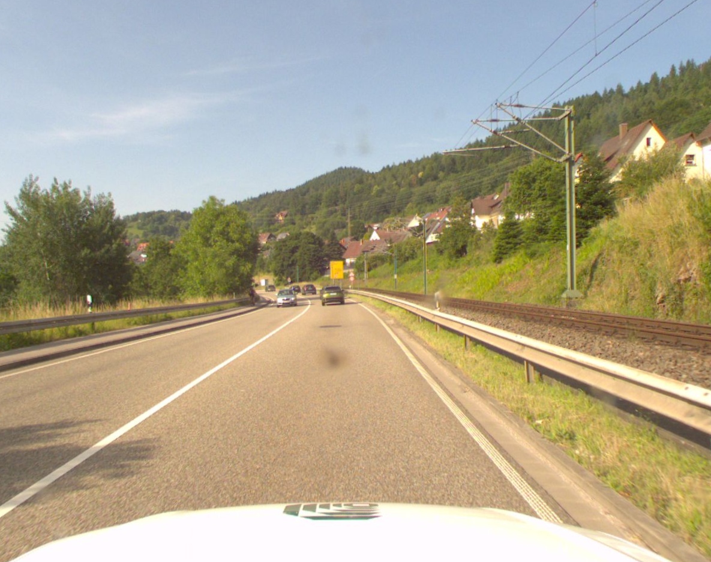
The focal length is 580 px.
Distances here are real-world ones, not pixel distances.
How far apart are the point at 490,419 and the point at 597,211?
99.5ft

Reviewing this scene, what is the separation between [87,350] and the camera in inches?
562

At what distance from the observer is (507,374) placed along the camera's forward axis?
28.7ft

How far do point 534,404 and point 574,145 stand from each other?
1845cm

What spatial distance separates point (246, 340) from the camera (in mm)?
16099

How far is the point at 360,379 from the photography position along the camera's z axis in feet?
30.0

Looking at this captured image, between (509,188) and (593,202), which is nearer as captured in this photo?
(593,202)

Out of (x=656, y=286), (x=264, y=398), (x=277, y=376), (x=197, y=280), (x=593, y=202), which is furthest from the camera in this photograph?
(x=197, y=280)

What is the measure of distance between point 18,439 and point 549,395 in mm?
5752

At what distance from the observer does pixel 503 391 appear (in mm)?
7423

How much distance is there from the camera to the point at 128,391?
8292mm

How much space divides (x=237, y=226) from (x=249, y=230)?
5.30ft

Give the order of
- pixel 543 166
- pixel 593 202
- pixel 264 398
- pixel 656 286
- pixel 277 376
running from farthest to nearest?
pixel 543 166, pixel 593 202, pixel 656 286, pixel 277 376, pixel 264 398

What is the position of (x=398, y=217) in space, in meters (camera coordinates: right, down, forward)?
(4.04, -6.32, 59.20)

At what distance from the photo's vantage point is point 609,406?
6134mm

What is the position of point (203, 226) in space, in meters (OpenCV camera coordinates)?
(-15.93, -5.56, 59.41)

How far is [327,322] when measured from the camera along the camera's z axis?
2369 cm

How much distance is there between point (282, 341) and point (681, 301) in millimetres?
10598

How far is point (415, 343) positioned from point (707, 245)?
7922 millimetres

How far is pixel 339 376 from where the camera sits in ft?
30.8

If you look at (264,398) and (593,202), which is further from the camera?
(593,202)

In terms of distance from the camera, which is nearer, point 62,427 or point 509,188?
point 62,427

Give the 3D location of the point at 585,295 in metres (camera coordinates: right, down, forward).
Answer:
(8.92, 0.55, 23.41)
